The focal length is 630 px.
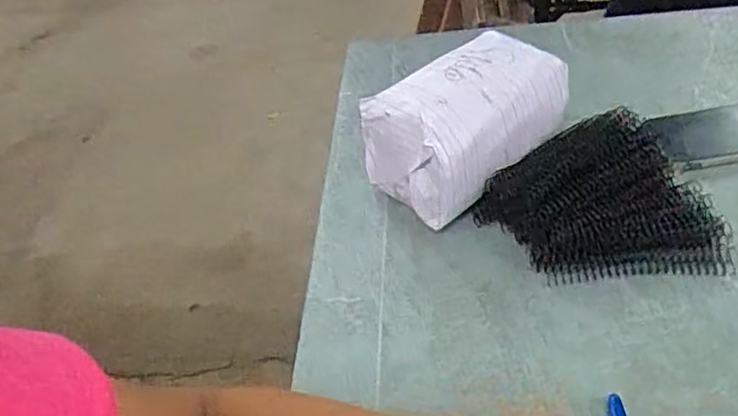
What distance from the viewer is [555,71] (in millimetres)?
578

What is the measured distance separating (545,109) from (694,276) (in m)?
0.186

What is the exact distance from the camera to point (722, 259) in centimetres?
51.0

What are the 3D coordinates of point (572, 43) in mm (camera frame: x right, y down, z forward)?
(259, -210, 797)

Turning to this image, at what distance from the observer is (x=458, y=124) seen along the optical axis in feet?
1.784

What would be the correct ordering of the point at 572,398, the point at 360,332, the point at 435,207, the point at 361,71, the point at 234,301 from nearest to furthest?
the point at 572,398 → the point at 360,332 → the point at 435,207 → the point at 361,71 → the point at 234,301

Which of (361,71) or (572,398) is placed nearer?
(572,398)

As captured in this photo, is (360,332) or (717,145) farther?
(717,145)

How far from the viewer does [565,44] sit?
2.588 feet

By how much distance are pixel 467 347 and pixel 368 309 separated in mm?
90

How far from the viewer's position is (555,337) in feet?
1.582

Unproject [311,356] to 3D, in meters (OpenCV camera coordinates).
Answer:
(-0.044, 0.114, 0.485)

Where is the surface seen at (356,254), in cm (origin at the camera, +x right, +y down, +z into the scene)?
(-1.2, 4.3, 58.3)

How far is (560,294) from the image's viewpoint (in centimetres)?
51.3

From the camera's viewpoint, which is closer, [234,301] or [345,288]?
[345,288]

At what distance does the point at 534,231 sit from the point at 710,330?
0.495ft

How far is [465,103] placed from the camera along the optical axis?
549mm

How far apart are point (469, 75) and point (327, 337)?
0.264m

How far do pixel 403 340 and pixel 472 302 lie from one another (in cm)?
6.7

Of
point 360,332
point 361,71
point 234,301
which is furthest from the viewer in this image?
point 234,301

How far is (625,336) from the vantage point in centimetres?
47.5

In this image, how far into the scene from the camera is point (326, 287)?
0.550 metres

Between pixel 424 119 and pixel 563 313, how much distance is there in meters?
0.197
